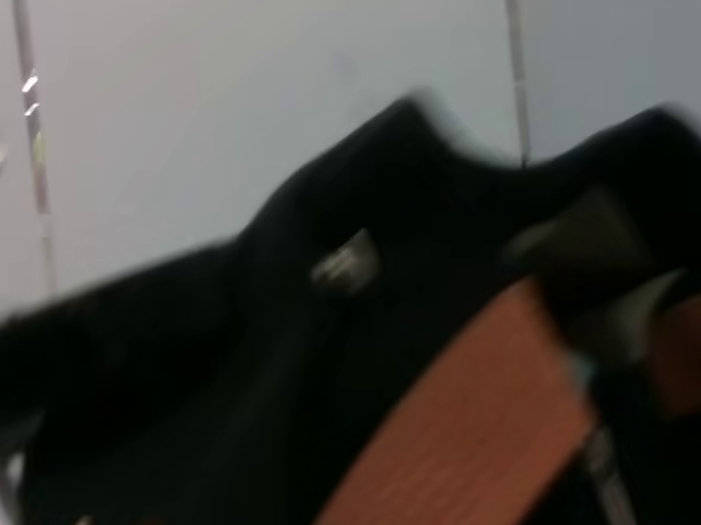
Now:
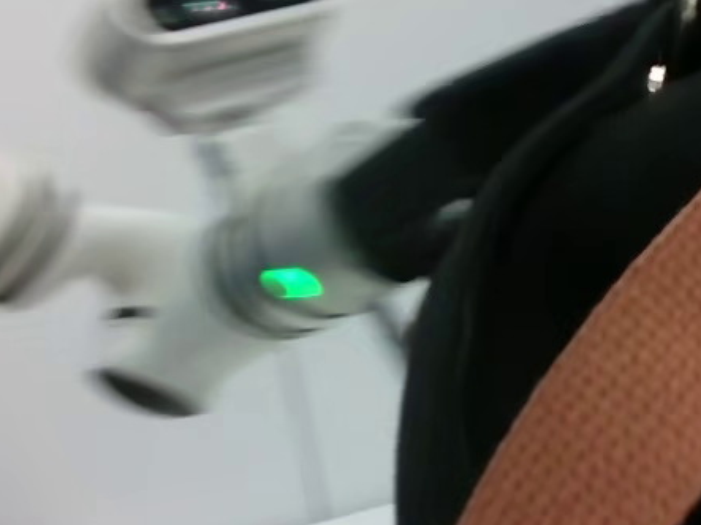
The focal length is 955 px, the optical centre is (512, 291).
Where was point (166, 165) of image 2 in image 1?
out of view
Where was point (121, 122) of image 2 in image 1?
out of view
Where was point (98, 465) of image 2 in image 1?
out of view
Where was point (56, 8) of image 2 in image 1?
out of view
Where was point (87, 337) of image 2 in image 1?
out of view
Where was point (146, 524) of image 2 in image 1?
out of view
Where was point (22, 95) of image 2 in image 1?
out of view
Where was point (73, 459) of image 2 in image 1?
out of view
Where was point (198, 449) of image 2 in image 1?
out of view
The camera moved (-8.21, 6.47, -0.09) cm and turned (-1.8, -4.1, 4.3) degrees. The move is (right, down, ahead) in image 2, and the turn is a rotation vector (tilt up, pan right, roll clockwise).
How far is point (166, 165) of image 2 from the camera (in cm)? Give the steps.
In image 1: out of view, so can't triangulate
Depth ≈ 70.5 cm
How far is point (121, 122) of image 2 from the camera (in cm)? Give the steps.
In image 1: out of view, so can't triangulate
Depth ≈ 69.5 cm
